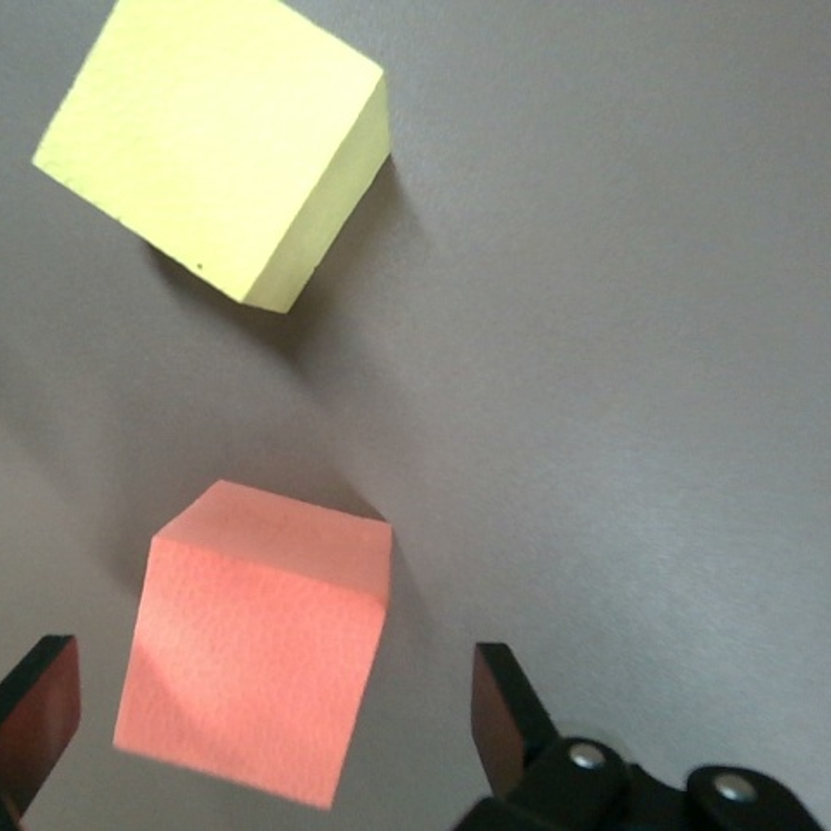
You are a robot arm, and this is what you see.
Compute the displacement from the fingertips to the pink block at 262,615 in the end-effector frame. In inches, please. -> Left 0.1 in, up 0.6 in, forward 0.1 in.
